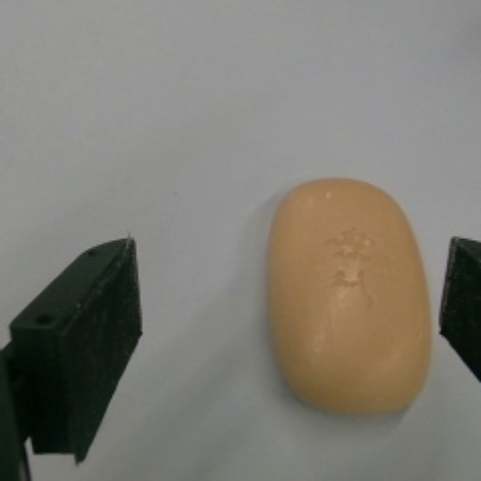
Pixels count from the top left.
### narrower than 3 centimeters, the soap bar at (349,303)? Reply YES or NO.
NO

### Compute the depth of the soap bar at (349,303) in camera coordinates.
about 14.6 centimeters

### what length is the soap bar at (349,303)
about 8.8 centimeters

